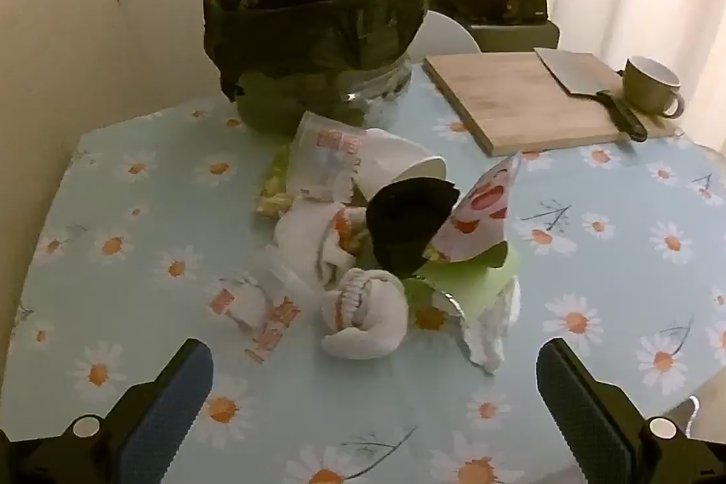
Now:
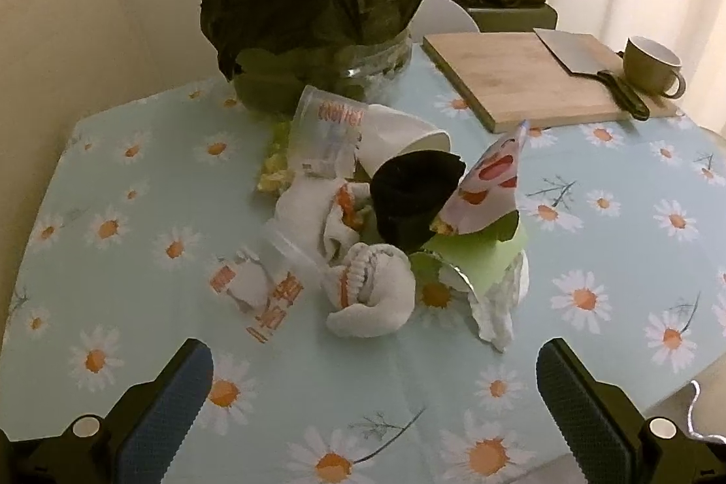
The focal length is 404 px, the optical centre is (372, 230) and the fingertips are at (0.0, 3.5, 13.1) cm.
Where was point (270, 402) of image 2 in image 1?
[266, 420]
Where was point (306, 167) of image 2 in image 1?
[305, 192]
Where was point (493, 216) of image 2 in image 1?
[483, 245]
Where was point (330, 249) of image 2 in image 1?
[327, 273]
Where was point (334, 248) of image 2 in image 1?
[331, 271]
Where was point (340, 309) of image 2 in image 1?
[335, 331]
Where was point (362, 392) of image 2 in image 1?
[355, 411]
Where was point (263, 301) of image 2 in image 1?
[261, 323]
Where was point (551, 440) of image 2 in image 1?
[538, 459]
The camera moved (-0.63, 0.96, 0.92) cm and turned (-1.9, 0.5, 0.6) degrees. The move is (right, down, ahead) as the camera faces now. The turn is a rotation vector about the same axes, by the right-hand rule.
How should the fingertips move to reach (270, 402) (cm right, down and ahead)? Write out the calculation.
Match in image 1: (266, 420)
Lens distortion: too large to triangulate
Estimated depth ≈ 26.6 cm
Right of the camera ≈ -7.4 cm
Down from the camera ≈ 12.4 cm
Offset = (right, down, depth) − fingertips = (-7.4, 12.4, 26.6) − (0.0, 3.5, 13.1) = (-7.4, 8.9, 13.5) cm
Would the fingertips close on that exact spot? no
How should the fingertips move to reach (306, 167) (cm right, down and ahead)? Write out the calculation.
Match in image 1: (305, 192)
Lens distortion: too large to triangulate
Estimated depth ≈ 33.4 cm
Right of the camera ≈ -5.6 cm
Down from the camera ≈ -5.3 cm
Offset = (right, down, depth) − fingertips = (-5.6, -5.3, 33.4) − (0.0, 3.5, 13.1) = (-5.6, -8.8, 20.3) cm
Would the fingertips close on that exact spot? no
